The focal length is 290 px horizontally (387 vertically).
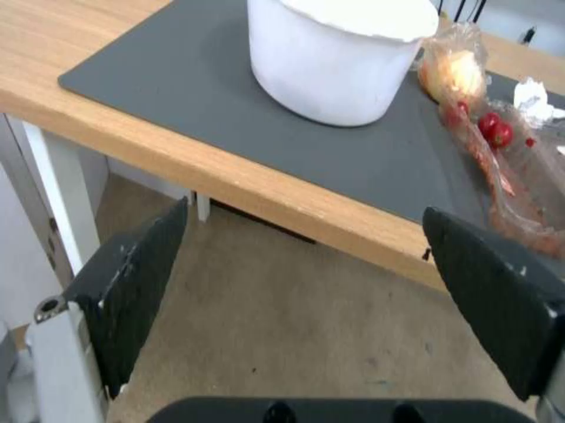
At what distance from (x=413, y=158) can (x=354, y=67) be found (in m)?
0.109

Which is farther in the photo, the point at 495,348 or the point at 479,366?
the point at 479,366

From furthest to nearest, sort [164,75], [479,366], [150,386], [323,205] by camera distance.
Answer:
[479,366] → [150,386] → [164,75] → [323,205]

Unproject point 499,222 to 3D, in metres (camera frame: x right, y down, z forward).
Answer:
(0.201, 0.007, 0.260)

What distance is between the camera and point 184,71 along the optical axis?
332 millimetres

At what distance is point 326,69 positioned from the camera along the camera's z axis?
10.80 inches

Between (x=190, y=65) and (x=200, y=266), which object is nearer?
(x=190, y=65)

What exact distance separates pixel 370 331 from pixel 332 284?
0.637ft

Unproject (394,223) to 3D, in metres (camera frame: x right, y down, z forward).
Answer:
(0.102, 0.007, 0.258)

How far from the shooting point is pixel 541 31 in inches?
94.93

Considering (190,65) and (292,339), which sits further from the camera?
(292,339)

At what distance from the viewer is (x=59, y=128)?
0.886ft

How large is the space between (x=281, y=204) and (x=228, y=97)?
0.127 m

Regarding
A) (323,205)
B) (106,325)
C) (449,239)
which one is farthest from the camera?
(323,205)

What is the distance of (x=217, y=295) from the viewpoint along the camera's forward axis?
3.495 feet

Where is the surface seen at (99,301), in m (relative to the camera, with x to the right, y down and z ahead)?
(-0.044, 0.016, 0.070)

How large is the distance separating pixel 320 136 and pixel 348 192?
6.8 cm

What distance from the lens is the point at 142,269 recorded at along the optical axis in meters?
0.086

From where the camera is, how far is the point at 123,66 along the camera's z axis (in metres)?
0.314

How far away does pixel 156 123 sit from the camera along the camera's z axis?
0.275 meters

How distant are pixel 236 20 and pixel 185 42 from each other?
0.101 metres

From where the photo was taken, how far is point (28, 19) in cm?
33.2

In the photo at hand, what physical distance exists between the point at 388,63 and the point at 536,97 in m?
0.268
